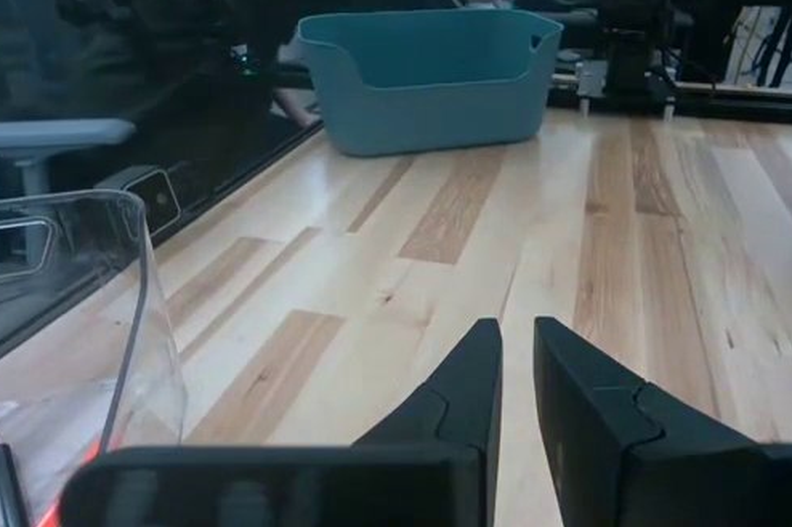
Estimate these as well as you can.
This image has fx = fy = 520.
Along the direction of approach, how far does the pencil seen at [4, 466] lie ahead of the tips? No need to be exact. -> That'd be 85 millimeters.
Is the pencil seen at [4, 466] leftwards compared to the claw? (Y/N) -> Y
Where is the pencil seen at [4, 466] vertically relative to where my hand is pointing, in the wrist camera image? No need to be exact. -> Shift 118 millimeters down to line up.
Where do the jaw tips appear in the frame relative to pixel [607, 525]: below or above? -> In the frame, the jaw tips are above pixel [607, 525].
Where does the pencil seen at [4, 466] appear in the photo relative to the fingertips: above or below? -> The pencil seen at [4, 466] appears below the fingertips in the photo.
